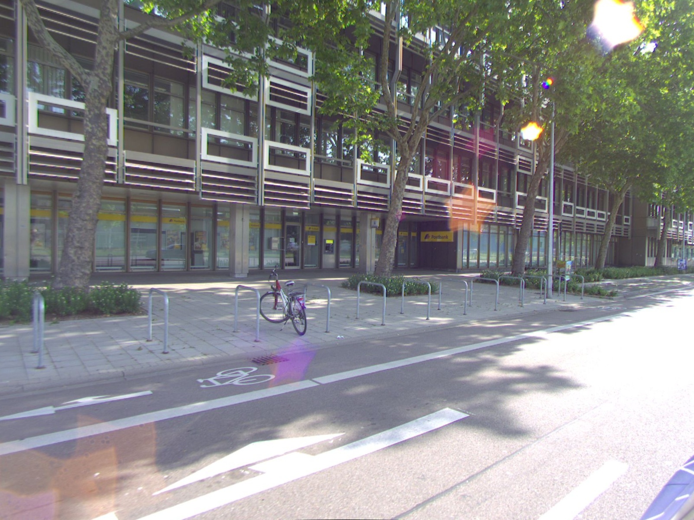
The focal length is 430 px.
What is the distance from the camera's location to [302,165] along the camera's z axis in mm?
19386

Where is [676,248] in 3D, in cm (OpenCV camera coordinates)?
(3956, -136, 5166)

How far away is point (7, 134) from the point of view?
38.8ft

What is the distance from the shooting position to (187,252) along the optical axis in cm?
1921

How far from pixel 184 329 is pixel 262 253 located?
45.7 ft

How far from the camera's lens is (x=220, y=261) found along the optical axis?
20.8 meters

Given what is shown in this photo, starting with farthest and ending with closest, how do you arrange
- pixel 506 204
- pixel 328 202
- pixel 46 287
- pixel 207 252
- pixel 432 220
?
pixel 506 204 → pixel 432 220 → pixel 207 252 → pixel 328 202 → pixel 46 287

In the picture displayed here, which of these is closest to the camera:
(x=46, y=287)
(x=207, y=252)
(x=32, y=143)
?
(x=46, y=287)

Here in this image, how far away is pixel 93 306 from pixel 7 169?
242 inches

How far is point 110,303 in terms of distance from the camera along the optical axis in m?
8.85

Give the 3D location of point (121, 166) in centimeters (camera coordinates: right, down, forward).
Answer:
(-762, -304, 1452)

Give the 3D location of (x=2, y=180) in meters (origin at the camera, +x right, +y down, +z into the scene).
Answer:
(-10.30, -2.29, 12.88)

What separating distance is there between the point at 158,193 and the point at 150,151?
173 centimetres

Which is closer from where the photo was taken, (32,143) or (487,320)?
(487,320)

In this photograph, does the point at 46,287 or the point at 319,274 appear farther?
the point at 319,274

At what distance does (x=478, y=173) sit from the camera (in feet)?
101

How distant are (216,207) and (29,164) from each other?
8.03 meters

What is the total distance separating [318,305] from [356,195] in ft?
32.3

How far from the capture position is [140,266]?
21.6m

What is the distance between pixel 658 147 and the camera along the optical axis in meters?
18.0

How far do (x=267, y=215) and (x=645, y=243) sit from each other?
42.1 meters

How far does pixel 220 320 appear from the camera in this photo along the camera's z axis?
8816 mm

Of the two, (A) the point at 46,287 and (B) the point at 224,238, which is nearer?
(A) the point at 46,287
